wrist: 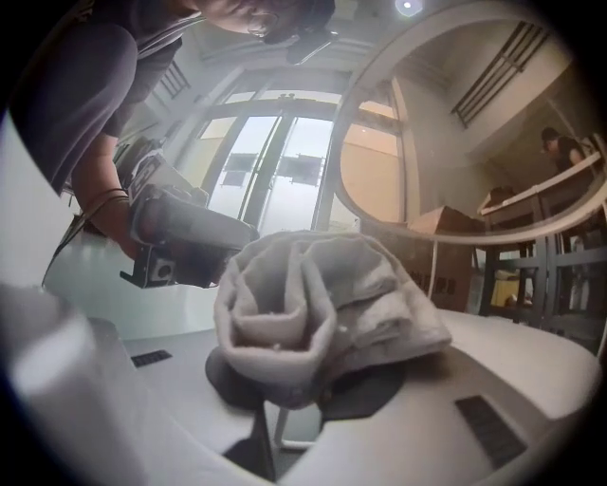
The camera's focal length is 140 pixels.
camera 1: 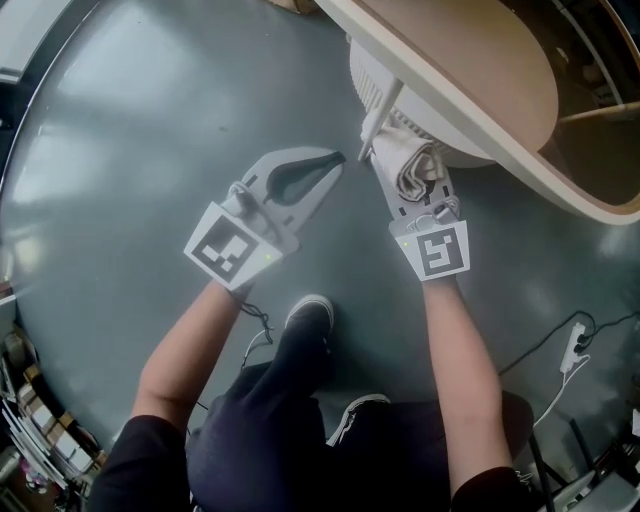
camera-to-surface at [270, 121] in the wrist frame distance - 5.9 ft
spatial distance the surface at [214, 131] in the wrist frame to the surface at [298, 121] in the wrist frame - 4.9 ft
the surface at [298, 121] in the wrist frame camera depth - 5.9 ft
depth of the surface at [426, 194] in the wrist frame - 4.2 ft
